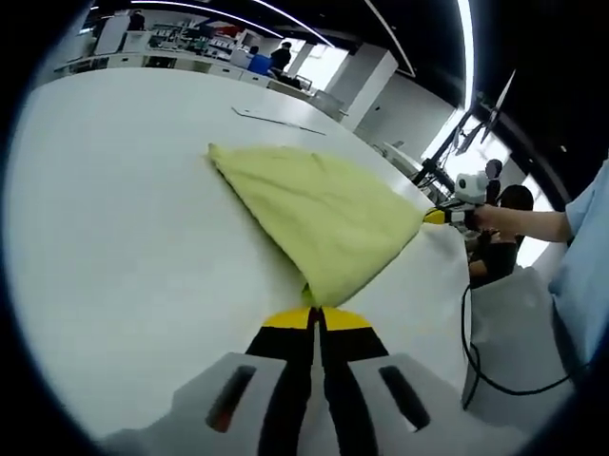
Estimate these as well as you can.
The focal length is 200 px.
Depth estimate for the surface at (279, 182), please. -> Around 0.216 m.
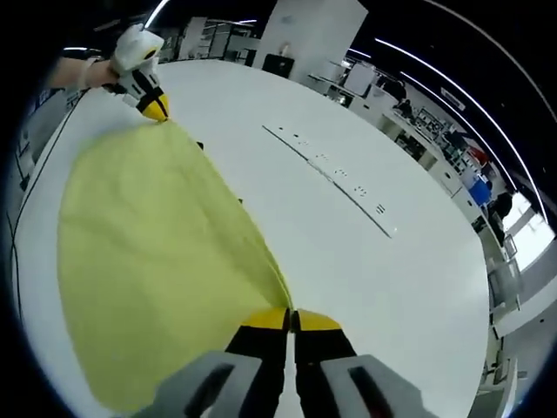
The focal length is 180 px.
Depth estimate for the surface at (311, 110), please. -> Around 0.481 m.
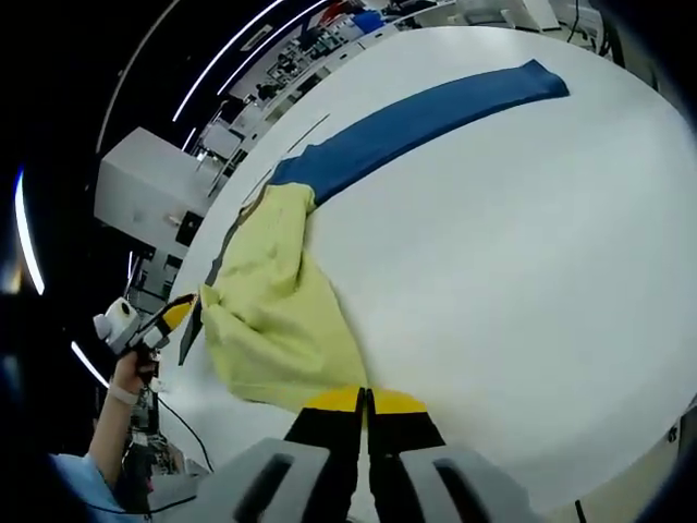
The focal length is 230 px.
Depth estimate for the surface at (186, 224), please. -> Around 2.013 m.
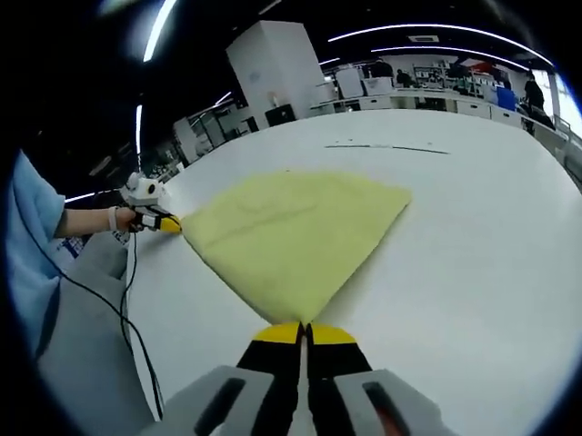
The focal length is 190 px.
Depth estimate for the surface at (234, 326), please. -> Around 0.149 m.
